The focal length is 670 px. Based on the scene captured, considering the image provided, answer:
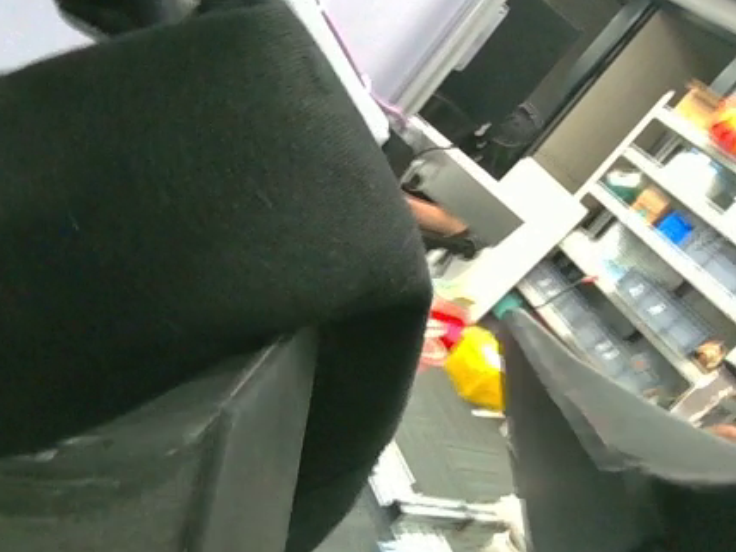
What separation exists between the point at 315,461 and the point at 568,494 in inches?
2.83

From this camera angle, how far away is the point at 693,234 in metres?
2.69

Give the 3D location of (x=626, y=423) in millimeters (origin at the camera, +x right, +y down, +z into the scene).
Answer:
(32, 18, 81)

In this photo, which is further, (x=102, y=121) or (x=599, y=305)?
(x=599, y=305)

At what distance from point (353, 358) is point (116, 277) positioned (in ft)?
0.15

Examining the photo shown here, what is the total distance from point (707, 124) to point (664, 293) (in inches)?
28.60

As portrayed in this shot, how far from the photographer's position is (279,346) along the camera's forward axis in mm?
115

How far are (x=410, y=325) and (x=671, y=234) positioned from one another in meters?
2.92

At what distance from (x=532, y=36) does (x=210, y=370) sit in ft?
2.82

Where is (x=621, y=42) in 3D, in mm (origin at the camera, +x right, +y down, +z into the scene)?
(1263, -1165, 3168)

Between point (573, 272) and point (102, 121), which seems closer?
point (102, 121)

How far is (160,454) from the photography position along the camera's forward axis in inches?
2.76

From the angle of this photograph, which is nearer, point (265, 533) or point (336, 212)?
point (265, 533)

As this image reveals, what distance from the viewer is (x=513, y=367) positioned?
0.370 feet

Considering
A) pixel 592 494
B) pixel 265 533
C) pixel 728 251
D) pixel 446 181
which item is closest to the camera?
pixel 592 494

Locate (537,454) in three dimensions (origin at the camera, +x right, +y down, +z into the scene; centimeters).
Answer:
(2.4, 2.5, 9.3)

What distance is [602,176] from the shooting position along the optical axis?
2980 mm

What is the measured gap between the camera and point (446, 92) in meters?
0.94

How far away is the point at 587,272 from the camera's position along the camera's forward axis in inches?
114.49

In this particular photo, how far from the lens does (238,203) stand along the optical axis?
117 mm

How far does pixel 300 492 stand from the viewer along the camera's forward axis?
0.423 feet

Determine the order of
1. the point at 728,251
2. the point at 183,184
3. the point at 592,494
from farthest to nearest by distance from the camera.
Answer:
the point at 728,251 > the point at 183,184 > the point at 592,494

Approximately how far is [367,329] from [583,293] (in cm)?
295.1
